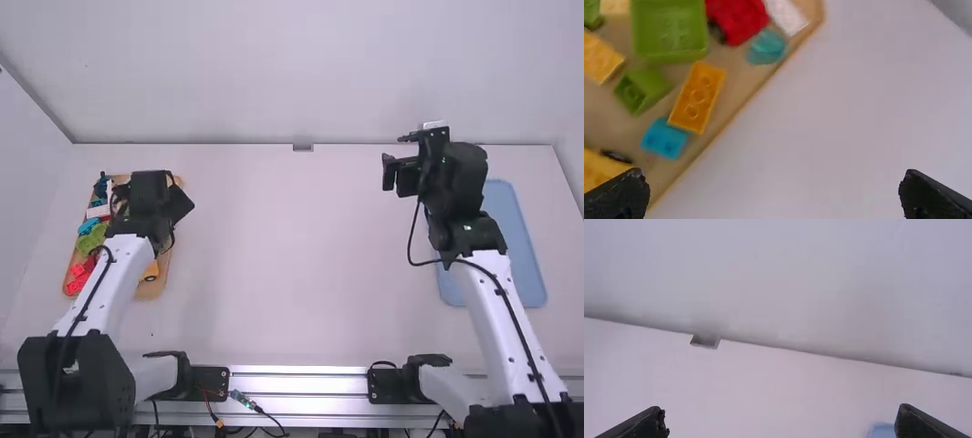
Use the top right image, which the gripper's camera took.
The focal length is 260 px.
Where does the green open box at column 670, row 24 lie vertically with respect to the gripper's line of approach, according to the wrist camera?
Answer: 1.6cm up
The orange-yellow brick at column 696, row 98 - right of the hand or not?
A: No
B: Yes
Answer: A
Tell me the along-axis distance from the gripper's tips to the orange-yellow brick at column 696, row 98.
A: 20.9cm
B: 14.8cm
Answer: B
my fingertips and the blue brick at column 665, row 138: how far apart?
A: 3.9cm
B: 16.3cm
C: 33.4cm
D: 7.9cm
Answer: B
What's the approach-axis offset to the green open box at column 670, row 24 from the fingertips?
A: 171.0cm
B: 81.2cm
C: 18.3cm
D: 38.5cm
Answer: C
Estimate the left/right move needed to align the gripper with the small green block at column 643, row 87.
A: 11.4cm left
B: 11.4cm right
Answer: A
